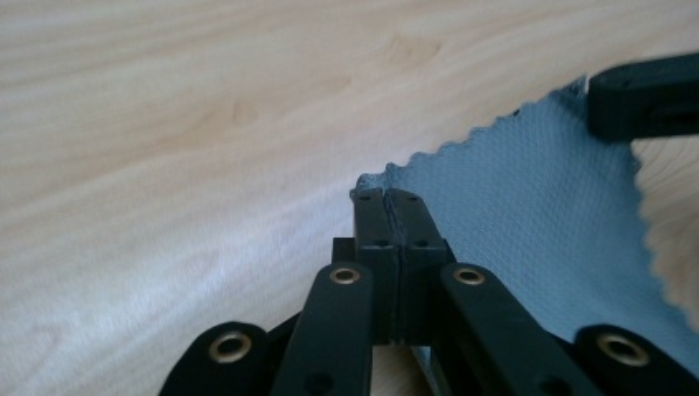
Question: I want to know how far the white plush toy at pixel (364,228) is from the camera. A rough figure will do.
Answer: No white plush toy in view.

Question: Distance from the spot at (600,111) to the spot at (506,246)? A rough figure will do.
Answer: ~6 centimetres.

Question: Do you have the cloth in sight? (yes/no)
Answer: Yes.

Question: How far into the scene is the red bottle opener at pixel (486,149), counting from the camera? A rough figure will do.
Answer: Red bottle opener not visible.

